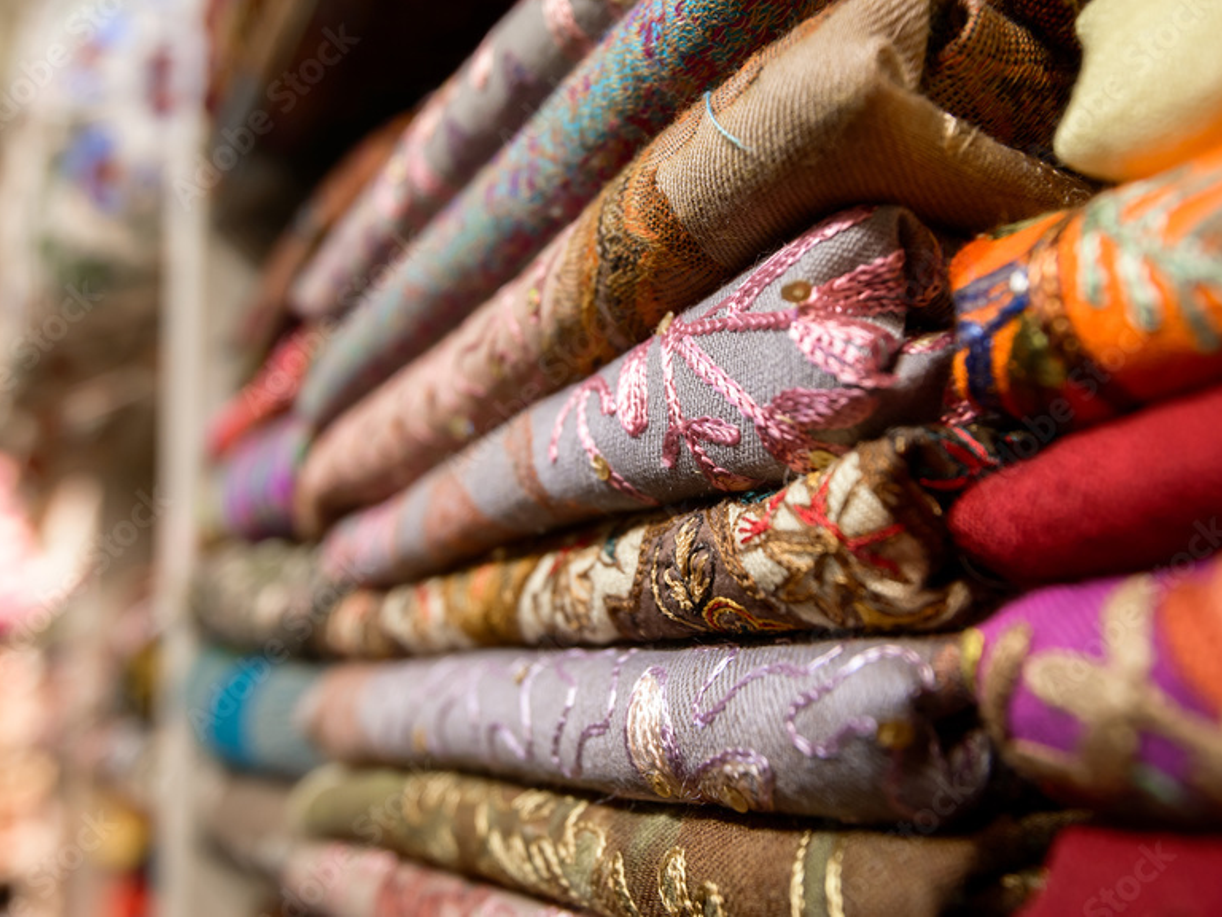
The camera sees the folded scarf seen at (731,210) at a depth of 25.3 centimetres.
